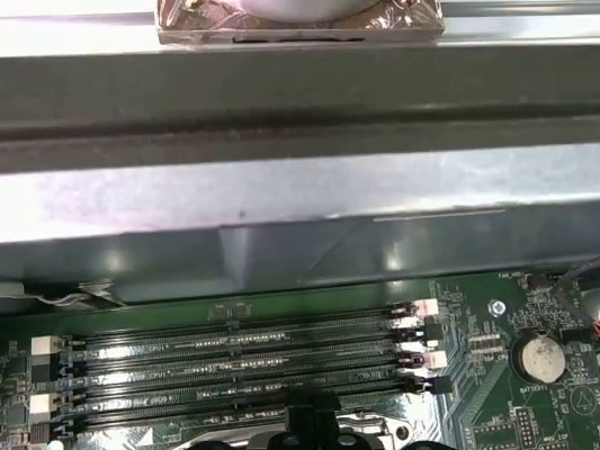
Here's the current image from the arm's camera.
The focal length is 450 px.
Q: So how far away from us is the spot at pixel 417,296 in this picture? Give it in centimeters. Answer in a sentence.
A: In camera coordinates, the spot at pixel 417,296 has a depth of 20.1 cm.
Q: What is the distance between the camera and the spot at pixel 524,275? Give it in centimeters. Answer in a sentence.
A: The spot at pixel 524,275 appears at a camera distance of 20.6 cm.
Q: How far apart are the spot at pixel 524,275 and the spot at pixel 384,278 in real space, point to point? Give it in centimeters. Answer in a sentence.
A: The segment joining the spot at pixel 524,275 and the spot at pixel 384,278 has a length of 6.6 cm.
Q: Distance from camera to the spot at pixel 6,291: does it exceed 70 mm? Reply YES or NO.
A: YES
